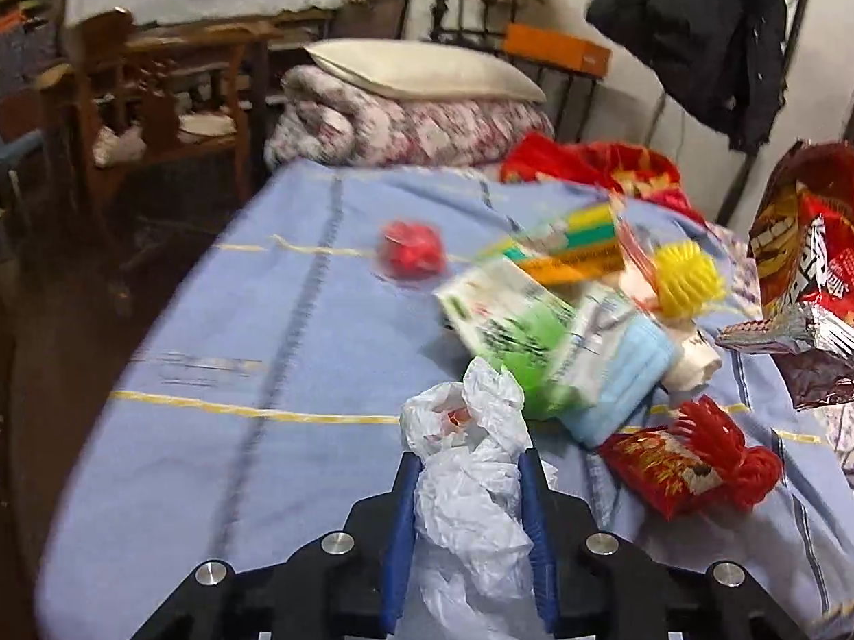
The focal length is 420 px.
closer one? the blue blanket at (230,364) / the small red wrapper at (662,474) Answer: the small red wrapper
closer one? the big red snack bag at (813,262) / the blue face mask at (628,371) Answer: the big red snack bag
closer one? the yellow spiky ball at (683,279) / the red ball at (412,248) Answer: the yellow spiky ball
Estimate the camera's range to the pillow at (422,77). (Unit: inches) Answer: approximately 35.6 in
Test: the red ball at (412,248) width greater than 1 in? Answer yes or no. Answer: yes
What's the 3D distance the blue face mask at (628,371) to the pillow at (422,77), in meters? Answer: approximately 1.026 m
